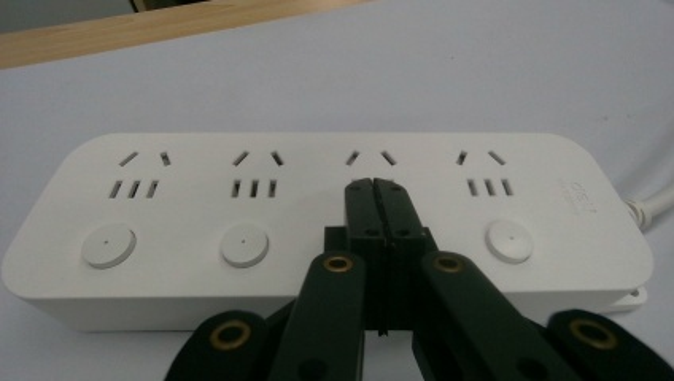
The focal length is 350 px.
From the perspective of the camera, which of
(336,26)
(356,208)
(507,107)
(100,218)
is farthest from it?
(336,26)

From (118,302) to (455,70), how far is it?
214 millimetres

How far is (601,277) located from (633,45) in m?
0.23

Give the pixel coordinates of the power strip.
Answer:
(318,215)

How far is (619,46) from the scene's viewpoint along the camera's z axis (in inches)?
9.42

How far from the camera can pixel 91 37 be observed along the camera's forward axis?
0.904ft

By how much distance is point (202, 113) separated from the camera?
0.19m

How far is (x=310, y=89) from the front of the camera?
8.12 inches

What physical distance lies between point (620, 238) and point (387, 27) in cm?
20.2

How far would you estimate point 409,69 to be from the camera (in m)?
0.22

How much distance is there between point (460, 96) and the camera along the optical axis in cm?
20.5

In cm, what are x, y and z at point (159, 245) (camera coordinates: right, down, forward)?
(-5.5, 1.7, 10.7)

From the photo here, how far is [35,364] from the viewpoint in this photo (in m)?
0.12

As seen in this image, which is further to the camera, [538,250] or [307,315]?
[538,250]

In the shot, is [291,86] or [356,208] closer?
[356,208]

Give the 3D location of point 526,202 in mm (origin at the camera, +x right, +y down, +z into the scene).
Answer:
(66, 4, 119)

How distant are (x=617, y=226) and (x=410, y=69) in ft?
0.48

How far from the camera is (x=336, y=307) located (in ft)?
0.20
